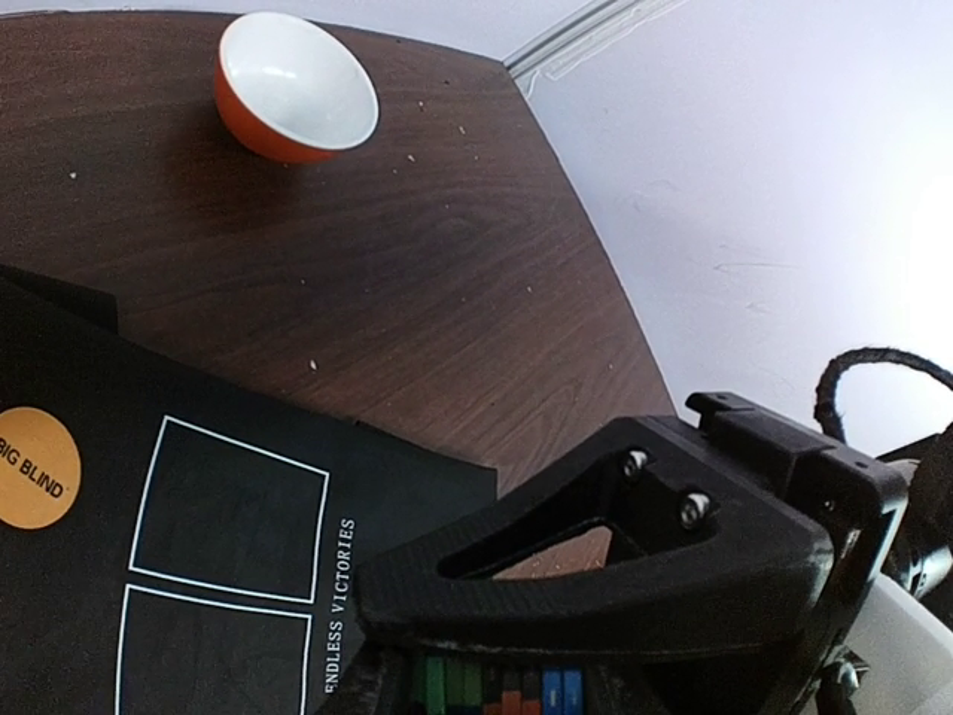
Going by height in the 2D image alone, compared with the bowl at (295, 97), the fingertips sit lower.
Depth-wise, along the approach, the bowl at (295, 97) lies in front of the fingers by 27.9 centimeters.
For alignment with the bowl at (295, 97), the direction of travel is left.
